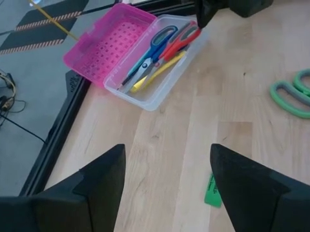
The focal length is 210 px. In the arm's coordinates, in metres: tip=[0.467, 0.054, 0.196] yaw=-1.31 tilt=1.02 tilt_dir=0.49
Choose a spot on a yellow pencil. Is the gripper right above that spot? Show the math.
Yellow pencil: pixel (158, 70)
Where the gripper would land: (215, 220)
Offset right in the picture ≈ -0.057 m
Offset up in the picture ≈ 0.269 m
Picture right, in the arm's axes = (cos(yaw), sin(yaw)) = (cos(-1.31), sin(-1.31)) = (0.258, -0.966)
Picture up, in the arm's axes = (-sin(yaw), cos(yaw)) = (0.966, 0.258)
Move = offset right * picture right + offset up * picture up = -0.057 * (0.258, -0.966) + 0.269 * (0.966, 0.258) = (0.245, 0.124) m
Target = tip + move = (0.467, 0.054) + (0.245, 0.124) = (0.712, 0.178) m
Distance to move = sqrt(0.245^2 + 0.124^2) = 0.275 m
Lined up (within 0.02 m)? 0.275 >= 0.02, so no
